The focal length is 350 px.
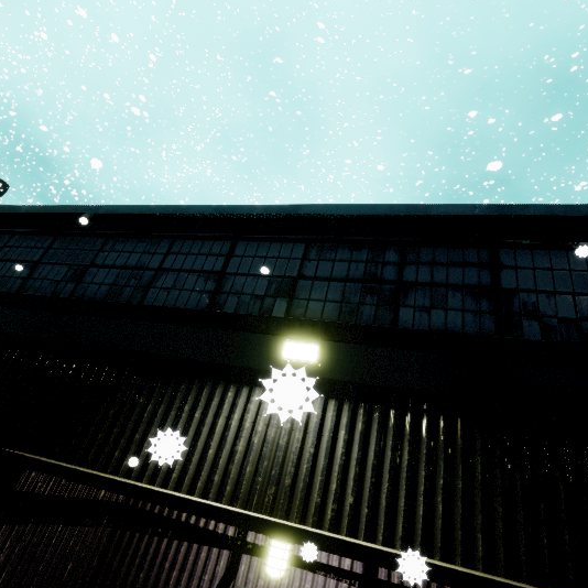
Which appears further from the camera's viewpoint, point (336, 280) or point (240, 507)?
point (336, 280)

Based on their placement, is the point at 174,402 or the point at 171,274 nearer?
the point at 174,402

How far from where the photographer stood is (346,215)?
533 cm

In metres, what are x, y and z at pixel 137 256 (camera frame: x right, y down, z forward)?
(-2.72, -0.65, 6.32)

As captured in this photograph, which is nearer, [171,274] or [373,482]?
[373,482]

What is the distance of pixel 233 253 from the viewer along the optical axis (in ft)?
19.0

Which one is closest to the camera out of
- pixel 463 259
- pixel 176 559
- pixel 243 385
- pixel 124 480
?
pixel 124 480

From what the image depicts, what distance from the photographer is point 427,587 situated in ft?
13.8

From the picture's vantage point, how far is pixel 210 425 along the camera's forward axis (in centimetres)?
406

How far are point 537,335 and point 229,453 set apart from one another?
373 centimetres

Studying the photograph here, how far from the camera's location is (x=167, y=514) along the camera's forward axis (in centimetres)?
549

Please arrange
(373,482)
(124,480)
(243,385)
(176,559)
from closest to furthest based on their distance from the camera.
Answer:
1. (373,482)
2. (124,480)
3. (243,385)
4. (176,559)

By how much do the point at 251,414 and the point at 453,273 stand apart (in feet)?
10.3

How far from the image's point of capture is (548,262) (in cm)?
436

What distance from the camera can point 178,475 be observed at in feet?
12.5

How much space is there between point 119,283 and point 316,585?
5.40 meters

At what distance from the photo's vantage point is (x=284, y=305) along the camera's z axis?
497 centimetres

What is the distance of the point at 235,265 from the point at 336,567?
455 centimetres

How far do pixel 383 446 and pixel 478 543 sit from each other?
3.60 feet

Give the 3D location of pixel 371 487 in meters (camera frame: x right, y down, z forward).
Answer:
(0.76, 1.89, 3.30)

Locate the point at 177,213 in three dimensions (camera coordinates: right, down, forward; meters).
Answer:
(-2.00, -1.38, 6.29)

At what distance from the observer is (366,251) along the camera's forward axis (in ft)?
17.0

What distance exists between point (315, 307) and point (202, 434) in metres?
2.12
